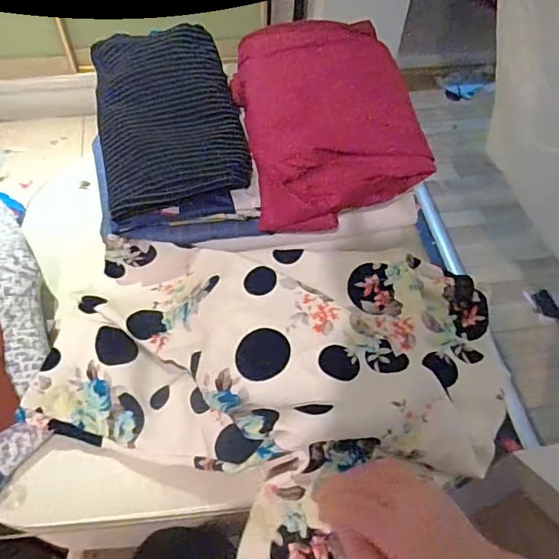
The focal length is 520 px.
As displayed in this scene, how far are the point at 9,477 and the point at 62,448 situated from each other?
54 mm

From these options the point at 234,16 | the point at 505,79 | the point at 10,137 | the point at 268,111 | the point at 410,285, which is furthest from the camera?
the point at 10,137

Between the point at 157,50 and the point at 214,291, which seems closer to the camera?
the point at 214,291

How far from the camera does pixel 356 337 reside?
0.477 meters

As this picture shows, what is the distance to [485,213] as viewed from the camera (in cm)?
135.0

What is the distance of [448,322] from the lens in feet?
1.672

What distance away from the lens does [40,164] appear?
5.016 feet

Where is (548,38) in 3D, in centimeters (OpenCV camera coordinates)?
(35.2, -31.5, 67.6)

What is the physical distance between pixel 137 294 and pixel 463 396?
377mm

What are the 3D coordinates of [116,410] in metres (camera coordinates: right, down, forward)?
(-0.167, 0.134, 0.530)

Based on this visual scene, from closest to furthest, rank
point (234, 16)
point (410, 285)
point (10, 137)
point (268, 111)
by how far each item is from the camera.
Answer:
1. point (410, 285)
2. point (268, 111)
3. point (234, 16)
4. point (10, 137)

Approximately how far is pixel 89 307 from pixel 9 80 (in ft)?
4.875

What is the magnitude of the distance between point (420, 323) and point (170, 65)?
399 millimetres

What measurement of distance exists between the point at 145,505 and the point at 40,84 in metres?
1.650

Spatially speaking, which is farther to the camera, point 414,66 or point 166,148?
point 414,66

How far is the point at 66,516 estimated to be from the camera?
0.527 m

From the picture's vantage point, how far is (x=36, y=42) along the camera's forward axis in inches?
65.73

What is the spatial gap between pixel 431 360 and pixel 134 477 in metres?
0.323

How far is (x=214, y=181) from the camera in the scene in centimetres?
58.5

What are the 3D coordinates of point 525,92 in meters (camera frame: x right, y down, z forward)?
(0.349, -0.266, 0.734)

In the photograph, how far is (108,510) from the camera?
530 mm

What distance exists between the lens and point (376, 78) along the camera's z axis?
23.20 inches

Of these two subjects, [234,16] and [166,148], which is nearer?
[166,148]
